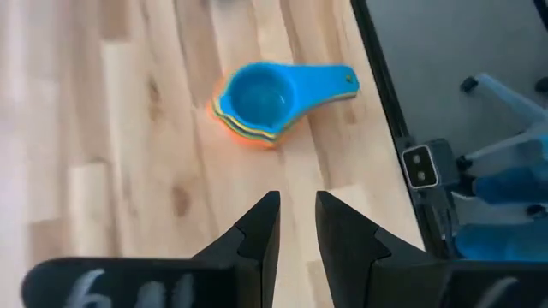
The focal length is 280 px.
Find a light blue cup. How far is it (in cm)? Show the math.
Pixel: (272, 91)
Edge pixels: (225, 123), (326, 65)
Apparent size = √((326 − 225)² + (123 − 65)²) = 116 px
Physical size ≈ 11.0 cm
Depth = focal length × physical size ÷ apparent size = 280 × 11.0 ÷ 116 = 26.6 cm
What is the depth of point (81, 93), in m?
0.306
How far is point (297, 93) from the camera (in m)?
0.250
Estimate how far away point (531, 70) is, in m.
1.319
